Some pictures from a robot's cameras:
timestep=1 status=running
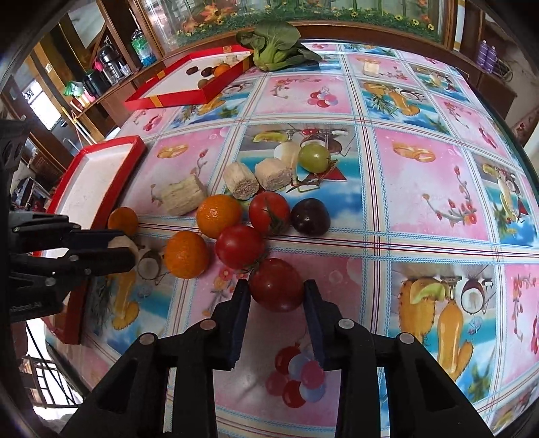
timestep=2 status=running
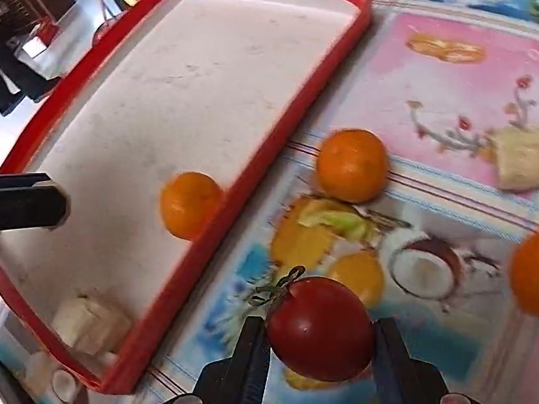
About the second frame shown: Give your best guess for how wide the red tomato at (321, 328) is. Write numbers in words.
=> Three centimetres.
